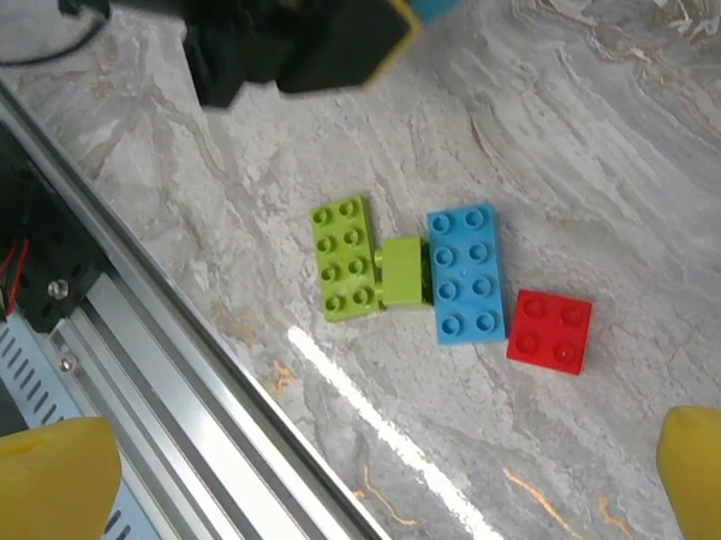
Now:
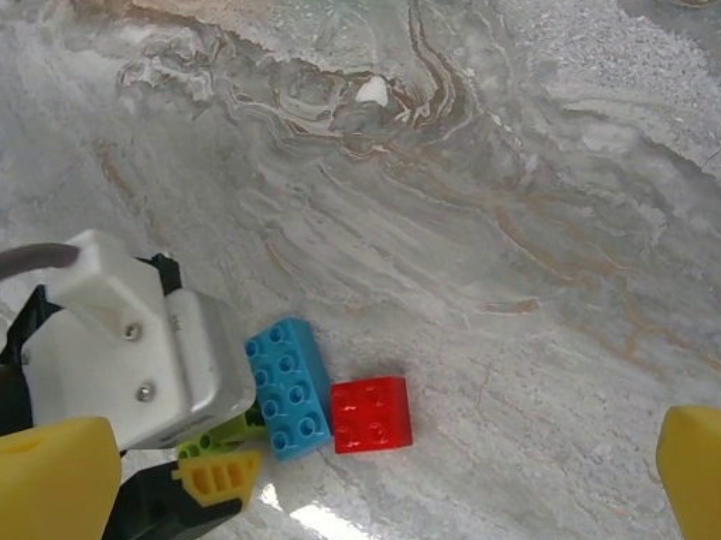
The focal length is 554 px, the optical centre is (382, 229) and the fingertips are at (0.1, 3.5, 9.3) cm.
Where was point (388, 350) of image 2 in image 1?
[583, 272]
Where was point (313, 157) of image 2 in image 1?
[552, 39]
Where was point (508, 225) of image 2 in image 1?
out of view
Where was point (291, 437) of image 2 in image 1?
[464, 326]
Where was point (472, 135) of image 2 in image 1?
out of view
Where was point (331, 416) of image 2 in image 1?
[511, 319]
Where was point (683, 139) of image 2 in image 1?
out of view
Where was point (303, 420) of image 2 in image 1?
[481, 314]
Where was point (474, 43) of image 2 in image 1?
out of view
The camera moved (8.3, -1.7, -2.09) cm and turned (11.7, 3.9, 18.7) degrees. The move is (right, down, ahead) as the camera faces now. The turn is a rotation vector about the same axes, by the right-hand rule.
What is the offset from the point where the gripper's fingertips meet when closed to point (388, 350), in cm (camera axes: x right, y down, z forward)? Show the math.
Same point in image 1: (583, 272)
Lens distortion: small
With the camera's turn undone = (583, 272) rotated by (-11.7, -3.9, -18.7) degrees = (568, 323)
Parallax in x = 568 − 388 = 180 px
Pixels from centre = 568 − 382 = 186 px
Depth = (focal length × move right − pixels from centre × move ahead) ÷ parallax = (554 × 8.3 − 186 × (-2.09)) ÷ 180 = (4598.2 − (-388.74)) ÷ 180 = 4986.94 ÷ 180 = 27.7 cm
Right of the camera = (x − centre x) × depth ÷ focal length = (388 − 382) × 27.7 ÷ 554 = 0.3 cm
Down from the camera = (y − centre y) × depth ÷ focal length = (350 − 229) × 27.7 ÷ 554 = 6.0 cm
From the fingertips = (right, down, depth) − fingertips = (0.3, 6.0, 27.7) − (0.1, 3.5, 9.3) = (0.2, 2.5, 18.4) cm
If I closed now, would that point be between the fingertips? no
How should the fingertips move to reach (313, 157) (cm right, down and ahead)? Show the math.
Same point in image 1: (552, 39)
Lens distortion: small
With the camera's turn undone = (552, 39) rotated by (-11.7, -3.9, -18.7) degrees = (457, 124)
Parallax in x = 457 − 313 = 144 px
Pixels from centre = 457 − 382 = 75 px
Depth = (focal length × move right − pixels from centre × move ahead) ÷ parallax = (554 × 8.3 − 75 × (-2.09)) ÷ 144 = (4598.2 − (-156.75)) ÷ 144 = 4754.95 ÷ 144 = 33.0 cm
Right of the camera = (x − centre x) × depth ÷ focal length = (313 − 382) × 33.0 ÷ 554 = -4.1 cm
Down from the camera = (y − centre y) × depth ÷ focal length = (157 − 229) × 33.0 ÷ 554 = -4.3 cm
From the fingertips = (right, down, depth) − fingertips = (-4.1, -4.3, 33.0) − (0.1, 3.5, 9.3) = (-4.2, -7.8, 23.7) cm
If I closed now, would that point be between the fingertips? no
